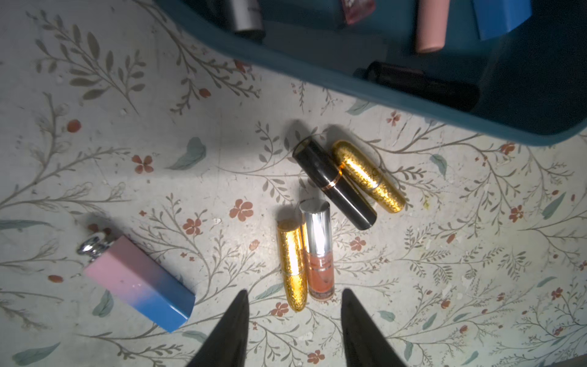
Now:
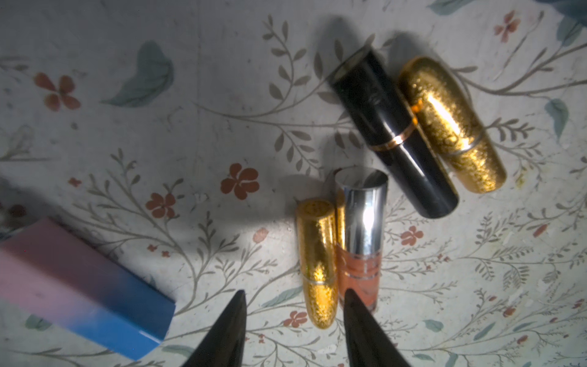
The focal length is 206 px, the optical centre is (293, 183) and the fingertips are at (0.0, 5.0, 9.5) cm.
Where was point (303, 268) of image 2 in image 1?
[282, 266]
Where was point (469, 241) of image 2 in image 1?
[400, 247]
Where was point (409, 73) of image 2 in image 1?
[335, 149]
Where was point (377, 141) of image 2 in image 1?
[321, 185]
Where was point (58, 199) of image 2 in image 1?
[131, 224]
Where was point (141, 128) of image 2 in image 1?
[185, 181]
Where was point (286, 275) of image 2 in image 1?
[272, 274]
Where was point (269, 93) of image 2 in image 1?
[259, 159]
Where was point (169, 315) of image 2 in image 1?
[192, 304]
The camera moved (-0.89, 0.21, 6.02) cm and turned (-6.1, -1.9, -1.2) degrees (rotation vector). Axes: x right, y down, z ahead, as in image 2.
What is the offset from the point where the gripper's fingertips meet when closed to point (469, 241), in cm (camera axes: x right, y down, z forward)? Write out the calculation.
In image 1: (400, 247)
Lens distortion: small
Corrected for the turn = (400, 247) rotated by (6.1, 1.9, 1.2) degrees = (405, 227)
Parallax in x = 405 - 469 = -64 px
Pixels from centre = 405 - 293 = 112 px
Depth = (focal length * move right - pixels from centre * move ahead) / parallax = (206 * (-0.89) - 112 * 6.02) / (-64) = (-183.34 - 674.24) / (-64) = -857.58 / (-64) = 13.4 cm
Right of the camera ~ 11.5 cm
Down from the camera ~ 3.6 cm
Offset = (right, down, depth) - fingertips = (11.5, 3.6, 13.4) - (0.0, 5.0, 9.5) = (11.5, -1.4, 3.9) cm
Between the fingers? no
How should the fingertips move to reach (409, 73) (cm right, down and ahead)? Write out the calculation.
In image 1: (335, 149)
Lens distortion: small
Corrected for the turn = (335, 149) rotated by (6.1, 1.9, 1.2) degrees = (344, 127)
Parallax in x = 344 - 409 = -65 px
Pixels from centre = 344 - 293 = 51 px
Depth = (focal length * move right - pixels from centre * move ahead) / parallax = (206 * (-0.89) - 51 * 6.02) / (-65) = (-183.34 - 307.02) / (-65) = -490.36 / (-65) = 7.5 cm
Right of the camera ~ 4.2 cm
Down from the camera ~ -3.8 cm
Offset = (right, down, depth) - fingertips = (4.2, -3.8, 7.5) - (0.0, 5.0, 9.5) = (4.2, -8.8, -2.0) cm
Between the fingers? no
